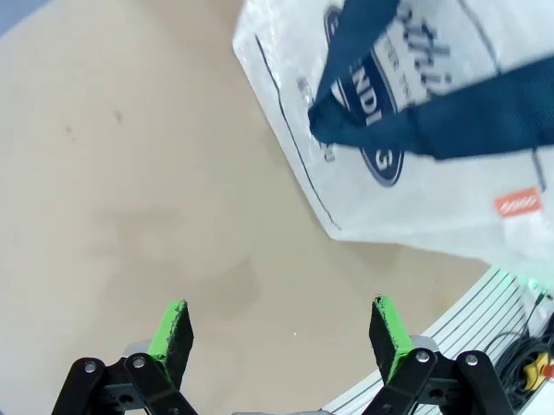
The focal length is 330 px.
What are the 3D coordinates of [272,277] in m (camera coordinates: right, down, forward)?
(-0.005, 0.076, 0.354)

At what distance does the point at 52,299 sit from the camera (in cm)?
30.1

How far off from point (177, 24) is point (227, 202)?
214 mm

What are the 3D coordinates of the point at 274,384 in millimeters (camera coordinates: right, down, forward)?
(-4, 207, 353)

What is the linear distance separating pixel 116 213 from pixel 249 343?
19.9 centimetres

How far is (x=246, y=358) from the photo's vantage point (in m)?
0.35

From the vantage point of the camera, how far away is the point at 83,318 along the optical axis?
1.014ft

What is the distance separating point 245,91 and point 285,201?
12.8 cm

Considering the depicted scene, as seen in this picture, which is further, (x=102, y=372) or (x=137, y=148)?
(x=137, y=148)

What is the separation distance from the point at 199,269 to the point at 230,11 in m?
0.30

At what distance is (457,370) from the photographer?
0.278ft

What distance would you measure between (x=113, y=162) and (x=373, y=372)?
1.301 feet

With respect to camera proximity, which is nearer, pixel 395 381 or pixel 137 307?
pixel 395 381

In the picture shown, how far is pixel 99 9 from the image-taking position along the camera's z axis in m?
0.31

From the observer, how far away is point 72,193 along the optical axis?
309 mm

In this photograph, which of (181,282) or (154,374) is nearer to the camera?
(154,374)

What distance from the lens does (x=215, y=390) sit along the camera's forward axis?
338 mm

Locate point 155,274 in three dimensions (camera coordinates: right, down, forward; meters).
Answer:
(-0.127, 0.069, 0.328)

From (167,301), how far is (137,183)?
0.13 m

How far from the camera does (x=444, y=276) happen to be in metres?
0.40

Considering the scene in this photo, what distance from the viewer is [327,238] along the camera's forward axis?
14.39 inches
